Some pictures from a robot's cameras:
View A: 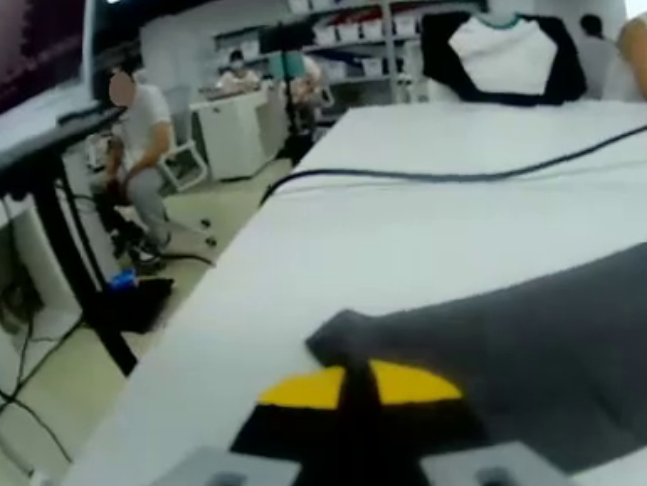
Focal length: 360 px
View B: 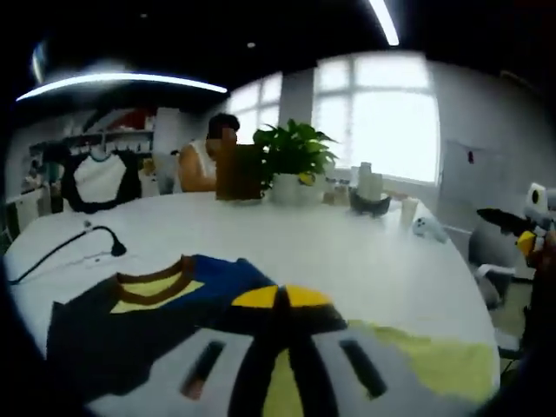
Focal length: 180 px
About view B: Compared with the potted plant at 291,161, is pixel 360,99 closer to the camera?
No.
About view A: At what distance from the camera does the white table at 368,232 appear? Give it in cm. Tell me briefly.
23.0 centimeters from the camera.
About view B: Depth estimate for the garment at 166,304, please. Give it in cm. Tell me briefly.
Estimated at 15.7 centimeters.
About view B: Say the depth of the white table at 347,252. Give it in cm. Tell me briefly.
34.5 centimeters from the camera.
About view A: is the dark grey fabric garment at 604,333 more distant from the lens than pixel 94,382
No.
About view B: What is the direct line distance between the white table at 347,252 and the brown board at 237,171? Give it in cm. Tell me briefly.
Around 59.5 centimeters, point to point.
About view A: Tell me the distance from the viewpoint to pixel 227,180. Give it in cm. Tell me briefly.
Around 328.2 centimeters.
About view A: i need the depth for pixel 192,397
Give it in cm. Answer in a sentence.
I'd estimate 12.7 centimeters.
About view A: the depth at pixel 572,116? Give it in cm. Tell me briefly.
About 50.2 centimeters.
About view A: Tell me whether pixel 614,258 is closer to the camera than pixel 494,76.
Yes.
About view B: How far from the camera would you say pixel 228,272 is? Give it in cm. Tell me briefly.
Depth: 24.1 centimeters.
